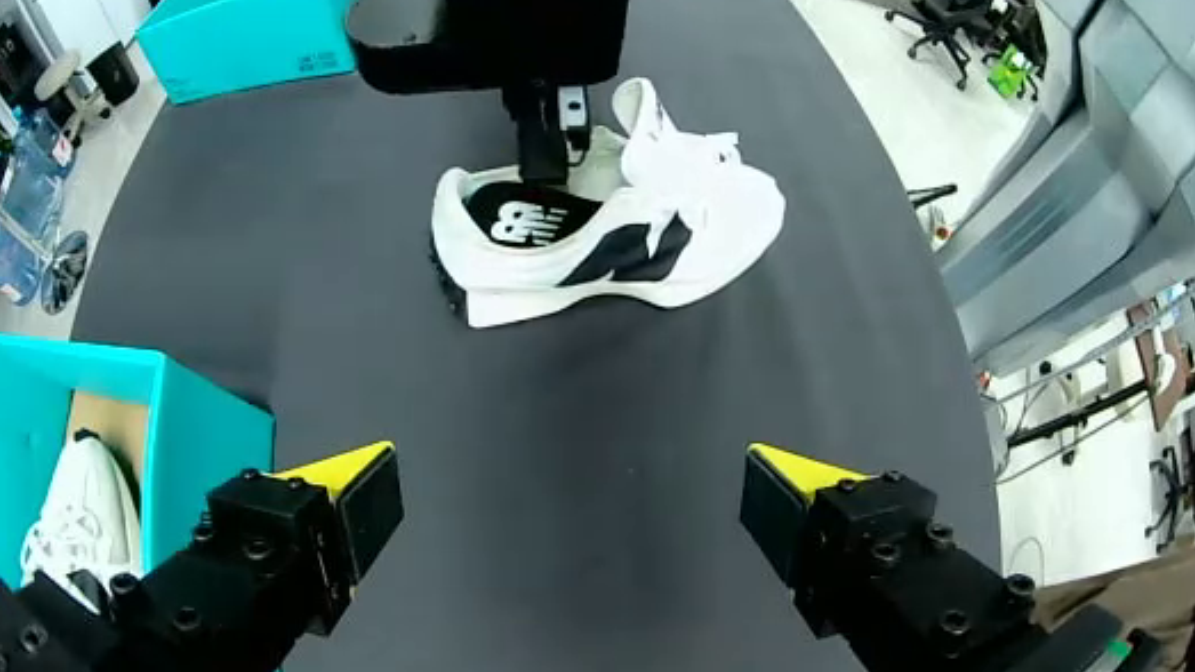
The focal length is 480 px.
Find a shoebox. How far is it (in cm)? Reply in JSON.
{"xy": [254, 17], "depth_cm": 39.9}
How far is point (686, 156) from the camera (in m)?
0.330
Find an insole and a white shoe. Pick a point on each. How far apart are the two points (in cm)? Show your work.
Insole: at (519, 213), depth: about 33.3 cm
White shoe: at (661, 218), depth: about 33.1 cm
Difference in the image plane: about 9.9 cm
Depth difference = 33.3 - 33.1 = 0.2 cm
Total distance = sqrt(difference in the image plane^2 + depth difference^2) = sqrt(9.9^2 + 0.2^2) = 9.9 cm
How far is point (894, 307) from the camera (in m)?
0.402
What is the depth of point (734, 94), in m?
0.527
